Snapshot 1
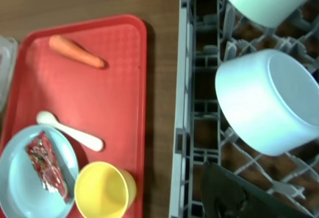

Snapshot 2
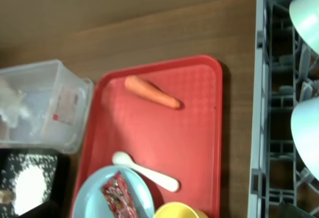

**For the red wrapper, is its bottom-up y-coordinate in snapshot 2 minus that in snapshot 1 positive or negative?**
negative

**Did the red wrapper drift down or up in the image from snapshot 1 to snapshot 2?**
down

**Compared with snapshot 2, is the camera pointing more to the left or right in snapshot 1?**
right

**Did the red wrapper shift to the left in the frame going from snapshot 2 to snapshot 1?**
yes

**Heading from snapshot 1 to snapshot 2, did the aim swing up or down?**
up

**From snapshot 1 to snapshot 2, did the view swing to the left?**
yes

